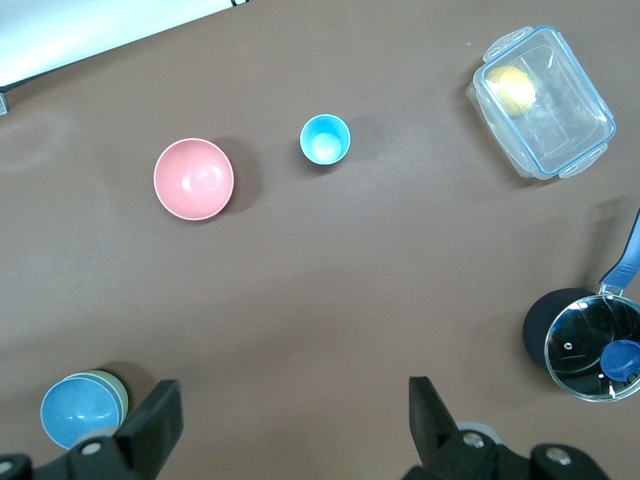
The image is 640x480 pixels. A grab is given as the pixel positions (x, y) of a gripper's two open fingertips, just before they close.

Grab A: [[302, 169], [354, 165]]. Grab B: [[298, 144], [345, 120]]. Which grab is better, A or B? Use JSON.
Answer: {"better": "B", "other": "slips"}

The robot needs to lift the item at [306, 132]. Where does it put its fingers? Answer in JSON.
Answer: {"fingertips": [[299, 136], [351, 130]]}

